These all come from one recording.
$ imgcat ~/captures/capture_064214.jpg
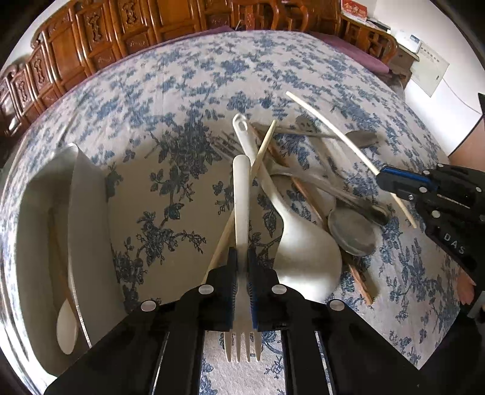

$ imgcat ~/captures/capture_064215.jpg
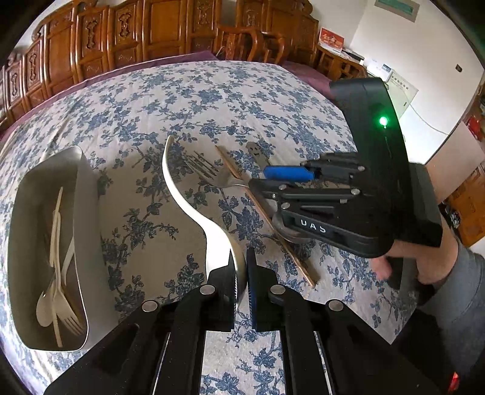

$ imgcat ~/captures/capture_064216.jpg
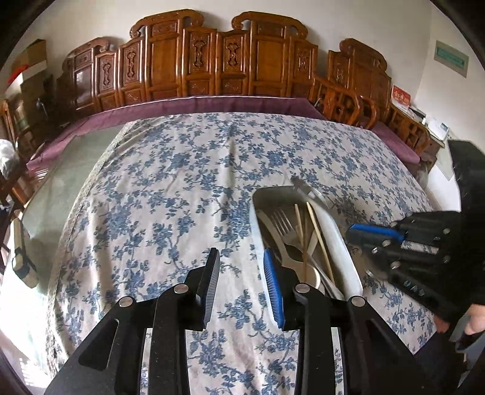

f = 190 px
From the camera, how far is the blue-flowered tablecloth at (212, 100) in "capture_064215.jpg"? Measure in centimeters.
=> 31.4 centimeters.
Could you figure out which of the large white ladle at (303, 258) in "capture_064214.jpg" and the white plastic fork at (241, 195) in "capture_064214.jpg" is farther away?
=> The white plastic fork.
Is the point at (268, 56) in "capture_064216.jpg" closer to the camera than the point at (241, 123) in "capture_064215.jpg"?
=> No.
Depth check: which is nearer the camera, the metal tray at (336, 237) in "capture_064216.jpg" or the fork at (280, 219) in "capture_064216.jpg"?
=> The metal tray.
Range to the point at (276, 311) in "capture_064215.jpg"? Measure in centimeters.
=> 6.8 centimeters.
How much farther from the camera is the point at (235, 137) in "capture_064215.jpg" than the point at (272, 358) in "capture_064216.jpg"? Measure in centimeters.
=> 8.5 centimeters.
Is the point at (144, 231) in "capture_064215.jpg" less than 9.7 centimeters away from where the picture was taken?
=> No.
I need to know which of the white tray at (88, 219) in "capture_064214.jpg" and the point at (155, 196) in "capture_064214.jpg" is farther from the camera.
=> The point at (155, 196) in "capture_064214.jpg".
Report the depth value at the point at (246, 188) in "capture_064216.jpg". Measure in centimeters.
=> 36.4 centimeters.
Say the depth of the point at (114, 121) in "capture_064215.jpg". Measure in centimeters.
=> 24.7 centimeters.
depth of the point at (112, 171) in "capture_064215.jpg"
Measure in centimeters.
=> 19.6 centimeters.
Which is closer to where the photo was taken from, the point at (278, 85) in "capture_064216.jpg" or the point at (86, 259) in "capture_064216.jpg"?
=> The point at (86, 259) in "capture_064216.jpg".
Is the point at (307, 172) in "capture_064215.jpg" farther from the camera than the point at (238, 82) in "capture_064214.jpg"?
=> No.
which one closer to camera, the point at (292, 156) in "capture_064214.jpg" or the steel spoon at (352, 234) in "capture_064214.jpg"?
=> The steel spoon at (352, 234) in "capture_064214.jpg".
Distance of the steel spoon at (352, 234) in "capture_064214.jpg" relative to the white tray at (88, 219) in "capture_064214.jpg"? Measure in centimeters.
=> 20.9 centimeters.
